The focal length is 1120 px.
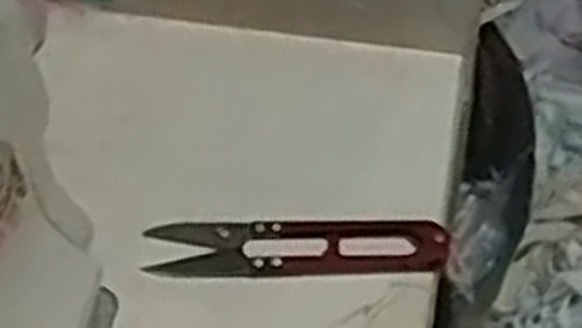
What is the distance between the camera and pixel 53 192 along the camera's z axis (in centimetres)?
41.1

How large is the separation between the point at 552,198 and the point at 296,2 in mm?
435

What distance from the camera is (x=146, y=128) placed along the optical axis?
49.8 cm

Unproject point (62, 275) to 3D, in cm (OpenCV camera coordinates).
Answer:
(-8.1, 4.0, 40.4)

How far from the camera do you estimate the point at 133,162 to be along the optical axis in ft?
1.590

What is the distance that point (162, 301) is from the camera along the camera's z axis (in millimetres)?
435

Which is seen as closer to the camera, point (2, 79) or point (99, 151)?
point (2, 79)

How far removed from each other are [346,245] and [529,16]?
1435 mm

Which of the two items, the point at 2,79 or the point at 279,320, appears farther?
the point at 279,320

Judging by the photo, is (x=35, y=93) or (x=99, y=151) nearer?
(x=35, y=93)

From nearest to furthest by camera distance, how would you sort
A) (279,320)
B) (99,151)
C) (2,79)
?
(2,79) < (279,320) < (99,151)

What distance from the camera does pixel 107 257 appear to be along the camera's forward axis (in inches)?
17.71

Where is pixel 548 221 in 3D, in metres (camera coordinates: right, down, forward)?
(0.206, 0.046, 0.880)

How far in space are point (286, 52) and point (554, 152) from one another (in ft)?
1.485

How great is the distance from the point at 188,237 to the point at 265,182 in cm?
4.6

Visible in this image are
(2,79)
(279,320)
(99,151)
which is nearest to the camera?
(2,79)

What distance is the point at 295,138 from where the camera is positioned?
50.5cm

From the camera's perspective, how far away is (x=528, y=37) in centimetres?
180.2

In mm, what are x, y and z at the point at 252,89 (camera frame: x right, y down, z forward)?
(-18, -35, 527)

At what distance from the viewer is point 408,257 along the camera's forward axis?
0.441 metres

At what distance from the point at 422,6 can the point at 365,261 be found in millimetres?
133

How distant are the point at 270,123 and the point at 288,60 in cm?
4.0

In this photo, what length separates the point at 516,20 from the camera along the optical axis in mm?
1794
